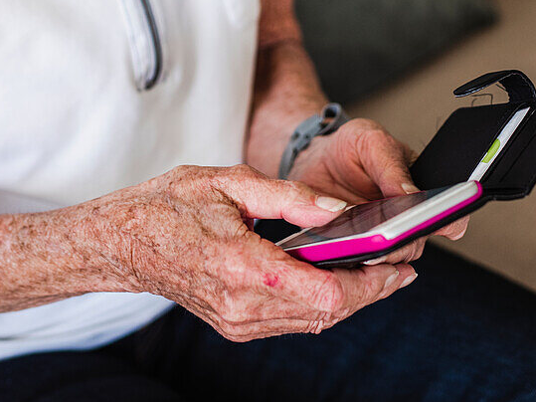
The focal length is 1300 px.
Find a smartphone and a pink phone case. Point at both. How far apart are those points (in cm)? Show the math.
Smartphone: pixel (380, 225), depth ≈ 75.4 cm
Pink phone case: pixel (377, 240), depth ≈ 74.9 cm
Offset in the image plane ≈ 0.9 cm
Depth offset = 75.4 − 74.9 = 0.5 cm
Total distance = √(offset in the image plane² + depth offset²) = √(0.9² + 0.5²) = 1.0 cm
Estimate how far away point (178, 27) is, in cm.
107.9
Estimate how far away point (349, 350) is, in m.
1.10
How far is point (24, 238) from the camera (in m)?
0.93
